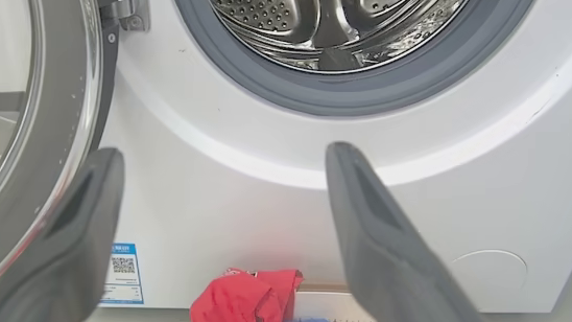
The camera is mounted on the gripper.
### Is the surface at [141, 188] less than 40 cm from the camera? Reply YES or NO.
NO

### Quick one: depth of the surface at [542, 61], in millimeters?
roughly 511 mm

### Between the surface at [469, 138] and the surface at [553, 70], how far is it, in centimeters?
roughly 10.4 cm

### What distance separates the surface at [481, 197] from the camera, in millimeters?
roughly 584 mm

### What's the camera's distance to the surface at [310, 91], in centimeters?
roughly 52.5 cm

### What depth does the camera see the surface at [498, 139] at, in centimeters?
roughly 54.3 cm

